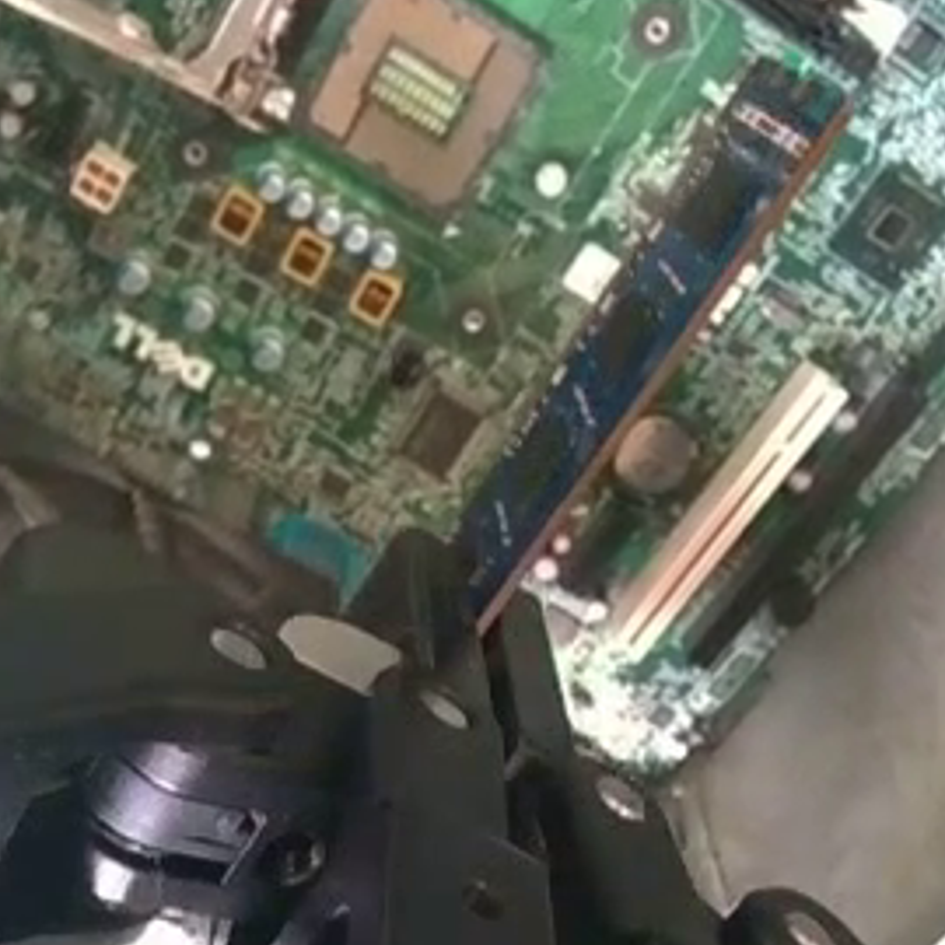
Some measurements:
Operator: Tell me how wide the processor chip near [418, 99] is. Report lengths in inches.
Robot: Something like 1.6 inches.
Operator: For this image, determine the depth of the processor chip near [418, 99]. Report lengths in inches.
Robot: Close to 12.1 inches.
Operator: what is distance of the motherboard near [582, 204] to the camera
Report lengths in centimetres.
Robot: About 31.9 centimetres.
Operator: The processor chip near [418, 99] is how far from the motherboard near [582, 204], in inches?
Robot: Roughly 1.8 inches.
